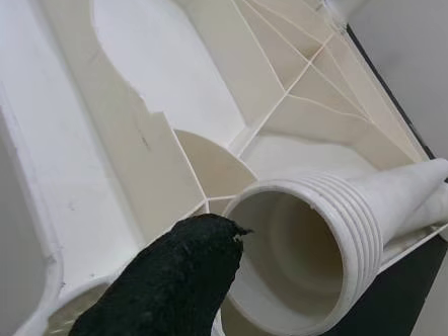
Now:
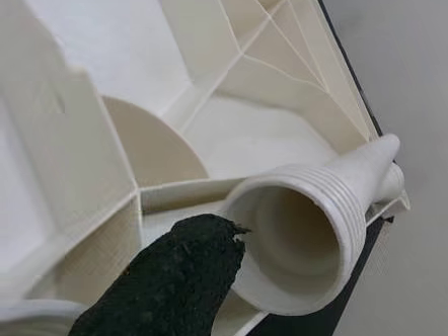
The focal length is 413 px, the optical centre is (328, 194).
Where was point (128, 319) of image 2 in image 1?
on the gripper
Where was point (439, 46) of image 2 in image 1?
out of view
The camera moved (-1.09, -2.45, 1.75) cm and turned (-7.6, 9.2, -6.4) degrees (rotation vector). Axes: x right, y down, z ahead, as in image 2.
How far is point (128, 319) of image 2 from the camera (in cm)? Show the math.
Match in image 1: it moves with the camera, so can't triangulate
Estimated depth: about 5.9 cm
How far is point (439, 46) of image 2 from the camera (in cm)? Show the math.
Match in image 1: out of view, so can't triangulate
Estimated depth: about 80.1 cm
